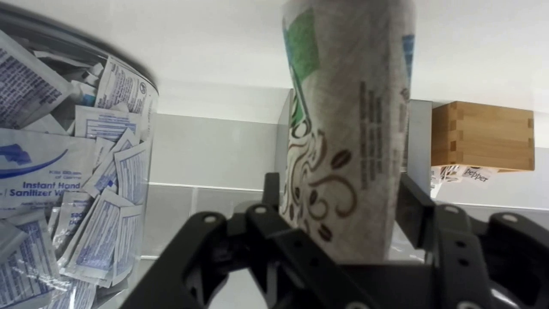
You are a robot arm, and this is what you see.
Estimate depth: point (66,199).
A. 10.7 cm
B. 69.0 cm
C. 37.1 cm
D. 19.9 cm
D
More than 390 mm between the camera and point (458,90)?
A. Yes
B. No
B
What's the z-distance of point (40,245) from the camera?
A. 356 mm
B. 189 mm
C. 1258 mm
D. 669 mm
B
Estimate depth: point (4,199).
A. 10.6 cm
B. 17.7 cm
B
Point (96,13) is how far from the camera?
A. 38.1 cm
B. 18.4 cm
B
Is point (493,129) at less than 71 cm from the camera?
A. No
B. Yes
B
